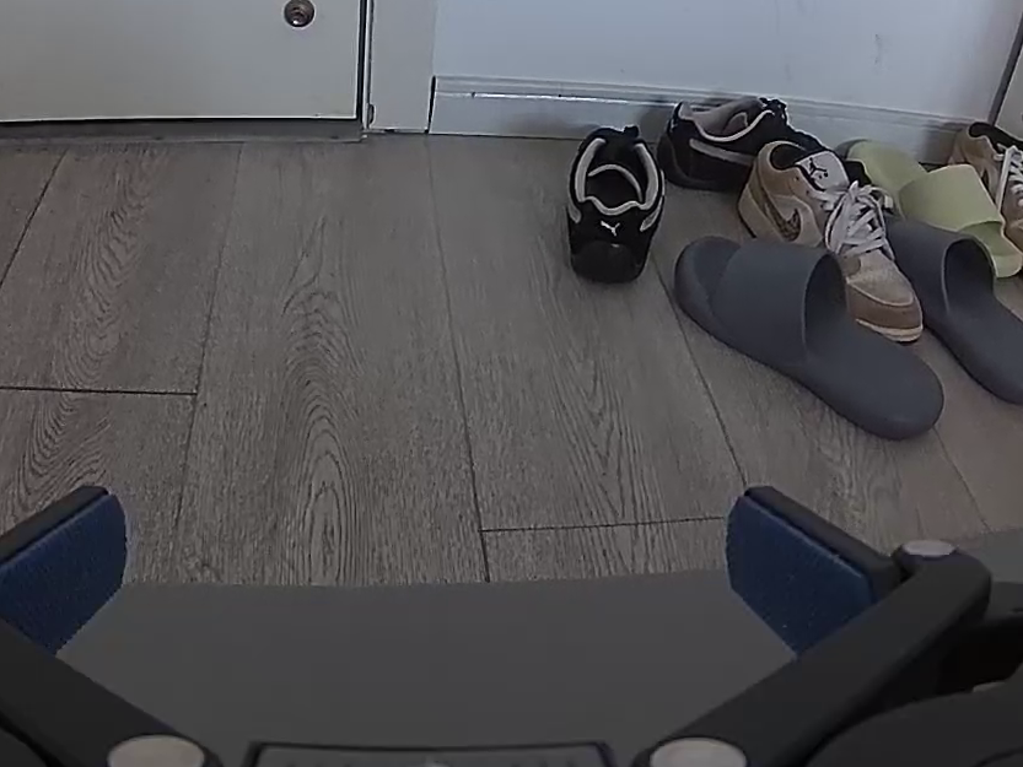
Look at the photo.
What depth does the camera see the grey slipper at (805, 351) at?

48.5 centimeters.

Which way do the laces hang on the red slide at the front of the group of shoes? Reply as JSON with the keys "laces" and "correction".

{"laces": null, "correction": "The slide at the front is grey, not red, and it has no laces, just a wide strap."}

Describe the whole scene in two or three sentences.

Several pairs of footwear, both sneakers and slides, sit on a wood-look floor beside a pale wall. A light-coloured door is at the upper left, and the gripper's dark arms with blue pads reach in from the bottom corners. Most of the floor in the middle and on the left is clear.

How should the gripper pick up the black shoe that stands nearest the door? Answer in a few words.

Pinch it gently across its sides.

